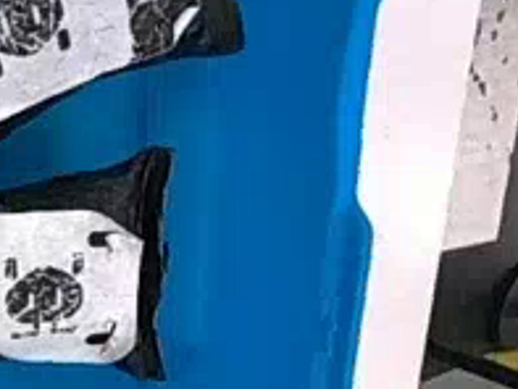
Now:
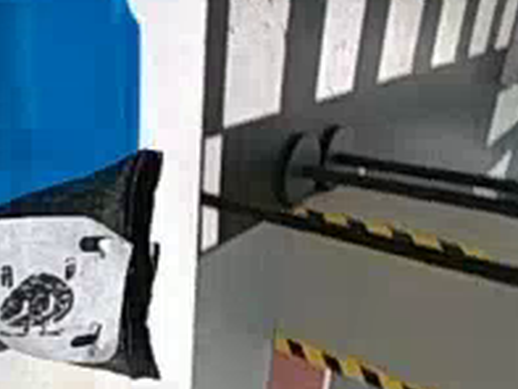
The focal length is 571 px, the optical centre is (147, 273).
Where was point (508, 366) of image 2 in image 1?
out of view
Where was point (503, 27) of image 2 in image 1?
out of view
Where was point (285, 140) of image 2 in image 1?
[503, 272]
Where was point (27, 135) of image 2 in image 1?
[185, 350]
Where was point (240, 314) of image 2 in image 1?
out of view
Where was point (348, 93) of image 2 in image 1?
out of view
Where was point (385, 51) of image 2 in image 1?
out of view
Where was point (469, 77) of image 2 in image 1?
out of view
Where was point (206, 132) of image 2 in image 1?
hidden
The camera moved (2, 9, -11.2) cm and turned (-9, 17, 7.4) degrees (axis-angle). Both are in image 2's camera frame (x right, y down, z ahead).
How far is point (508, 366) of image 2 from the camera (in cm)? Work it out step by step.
Match in image 1: out of view, so can't triangulate
Depth ~ 217.1 cm
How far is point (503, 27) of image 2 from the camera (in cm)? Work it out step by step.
Match in image 1: out of view, so can't triangulate
Depth ~ 499.6 cm
